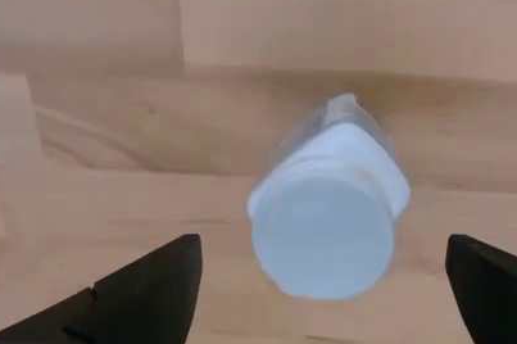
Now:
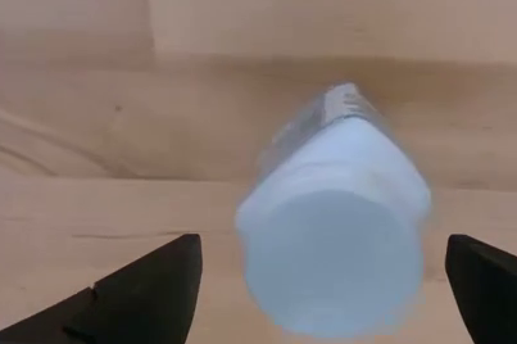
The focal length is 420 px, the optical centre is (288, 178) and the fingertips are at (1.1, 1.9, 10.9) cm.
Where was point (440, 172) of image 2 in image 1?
[429, 174]
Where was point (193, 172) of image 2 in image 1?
[214, 168]
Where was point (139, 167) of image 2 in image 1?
[167, 162]
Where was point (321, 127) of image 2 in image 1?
[319, 130]
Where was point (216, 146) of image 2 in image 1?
[235, 146]
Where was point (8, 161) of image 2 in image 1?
[56, 153]
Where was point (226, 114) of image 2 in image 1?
[244, 118]
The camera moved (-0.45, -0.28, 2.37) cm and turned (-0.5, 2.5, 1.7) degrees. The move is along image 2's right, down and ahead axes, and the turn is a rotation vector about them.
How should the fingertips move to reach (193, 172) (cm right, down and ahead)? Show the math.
Same point in image 1: (214, 168)
Lens distortion: small
Corrected for the turn = (214, 168) rotated by (0.5, -2.5, -1.7) degrees = (195, 167)
Disparity in y = 167 − 172 = -5 px, too small to triangulate
Depth ≈ 17.5 cm
Right of the camera = (x − centre x) × depth / focal length = (193 − 288) × 17.5 / 420 = -4.0 cm
Down from the camera = (y − centre y) × depth / focal length = (172 − 178) × 17.5 / 420 = -0.2 cm
From the fingertips = (right, down, depth) − fingertips = (-4.0, -0.2, 17.5) − (1.1, 1.9, 10.9) = (-5.1, -2.1, 6.6) cm
Between the fingers? no
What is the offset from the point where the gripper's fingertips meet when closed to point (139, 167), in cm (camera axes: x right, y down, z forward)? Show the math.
Same point in image 1: (167, 162)
Lens distortion: small
Corrected for the turn = (167, 162) rotated by (0.5, -2.5, -1.7) degrees = (146, 162)
Disparity in x = 146 − 139 = 7 px, too small to triangulate
Depth ≈ 17.6 cm
Right of the camera = (x − centre x) × depth / focal length = (139 − 288) × 17.6 / 420 = -6.2 cm
Down from the camera = (y − centre y) × depth / focal length = (167 − 178) × 17.6 / 420 = -0.5 cm
From the fingertips = (right, down, depth) − fingertips = (-6.2, -0.5, 17.6) − (1.1, 1.9, 10.9) = (-7.3, -2.4, 6.7) cm
Between the fingers? no
